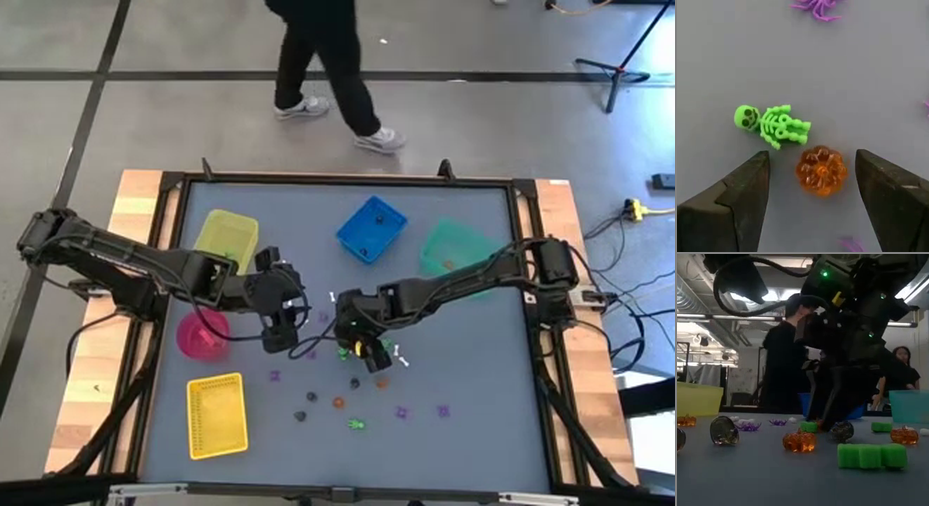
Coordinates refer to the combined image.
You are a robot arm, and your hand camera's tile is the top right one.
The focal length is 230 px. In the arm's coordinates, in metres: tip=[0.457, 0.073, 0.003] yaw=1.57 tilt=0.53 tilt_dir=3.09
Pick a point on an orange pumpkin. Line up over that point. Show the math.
Orange pumpkin: at (822, 169)
Spot straight below the gripper: (812, 165)
Gap right in the image ≈ 0.003 m
Gap up in the image ≈ -0.002 m
Image right, in the arm's axes = (cos(yaw), sin(yaw)) = (cos(1.57), sin(1.57)) = (0.001, 1.000)
Image up, in the arm's axes = (-sin(yaw), cos(yaw)) = (-1.000, 0.001)
Move = gap right · image right + gap up · image up = 0.003 · (0.001, 1.000) + (-0.002) · (-1.000, 0.001) = (0.002, 0.003) m
Target = tip + move = (0.457, 0.073) + (0.002, 0.003) = (0.459, 0.076) m
Distance to move = √(0.002² + 0.003²) = 0.004 m
Lined up to begin with (within 0.02 m)? 0.004 < 0.02, so yes
